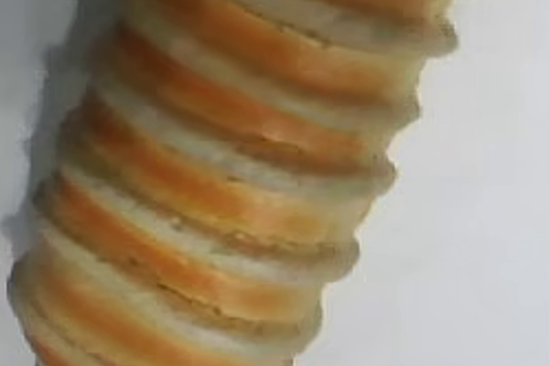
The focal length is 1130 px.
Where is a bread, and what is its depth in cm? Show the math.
Location: (208, 195)
Edges: (112, 33), (386, 160)
Size in pixels = √((386 − 112)² + (160 − 33)²) = 302 px
True size ≈ 6.3 cm
Distance from the camera = focal length × true size / size in pixels = 1130 × 6.3 / 302 = 23.6 cm
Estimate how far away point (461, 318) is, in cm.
25.4
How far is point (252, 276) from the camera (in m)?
0.226
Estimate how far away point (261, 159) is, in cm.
21.7
